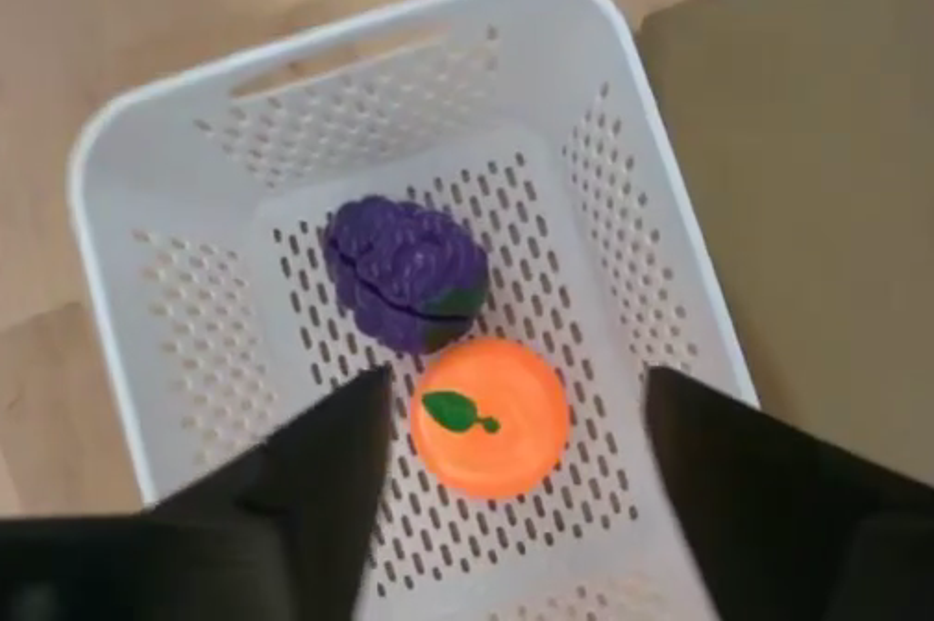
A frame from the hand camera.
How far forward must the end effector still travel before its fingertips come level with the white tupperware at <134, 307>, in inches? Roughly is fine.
The forward distance from the fingertips along the tool axis to the white tupperware at <134, 307> is 2 in.
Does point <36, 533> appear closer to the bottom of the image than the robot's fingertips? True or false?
True.
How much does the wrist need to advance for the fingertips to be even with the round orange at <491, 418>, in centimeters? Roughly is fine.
Depth-wise, along the approach, the round orange at <491, 418> lies in front of the fingers by 6 cm.
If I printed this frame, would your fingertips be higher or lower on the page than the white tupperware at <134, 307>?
In the frame, the fingertips appear lower than the white tupperware at <134, 307>.
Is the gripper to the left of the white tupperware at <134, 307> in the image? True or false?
False.
